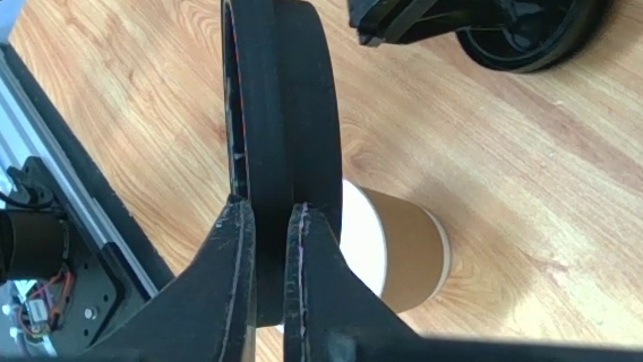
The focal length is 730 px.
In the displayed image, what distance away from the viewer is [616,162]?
0.381m

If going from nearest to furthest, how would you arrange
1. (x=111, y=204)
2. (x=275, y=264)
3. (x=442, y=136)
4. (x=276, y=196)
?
(x=275, y=264)
(x=276, y=196)
(x=442, y=136)
(x=111, y=204)

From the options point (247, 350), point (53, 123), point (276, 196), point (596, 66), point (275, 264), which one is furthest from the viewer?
point (53, 123)

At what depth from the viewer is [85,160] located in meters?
0.665

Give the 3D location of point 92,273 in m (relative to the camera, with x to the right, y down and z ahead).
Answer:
(-0.200, 0.080, 0.627)

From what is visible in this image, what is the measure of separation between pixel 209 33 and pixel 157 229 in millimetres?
165

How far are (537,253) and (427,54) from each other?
0.136m

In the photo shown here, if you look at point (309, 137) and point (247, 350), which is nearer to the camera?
point (247, 350)

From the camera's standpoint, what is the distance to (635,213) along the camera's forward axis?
0.374 meters

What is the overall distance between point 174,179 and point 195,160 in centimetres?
2.8

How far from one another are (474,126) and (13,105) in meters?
0.523

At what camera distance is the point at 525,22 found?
1.282 ft

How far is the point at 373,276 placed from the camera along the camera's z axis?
0.355m

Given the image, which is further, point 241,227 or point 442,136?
point 442,136

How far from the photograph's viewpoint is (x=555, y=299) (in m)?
0.395

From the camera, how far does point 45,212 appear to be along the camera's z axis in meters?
0.647

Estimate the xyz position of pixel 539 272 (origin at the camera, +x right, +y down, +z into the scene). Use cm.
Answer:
(11.5, 4.8, 40.1)

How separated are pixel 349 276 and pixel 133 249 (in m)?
0.537

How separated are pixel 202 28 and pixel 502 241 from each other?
0.982 ft

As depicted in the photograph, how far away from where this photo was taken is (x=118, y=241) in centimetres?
62.5

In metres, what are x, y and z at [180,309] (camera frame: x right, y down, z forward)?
(-0.018, 0.016, 0.090)

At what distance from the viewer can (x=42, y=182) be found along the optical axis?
27.11 inches
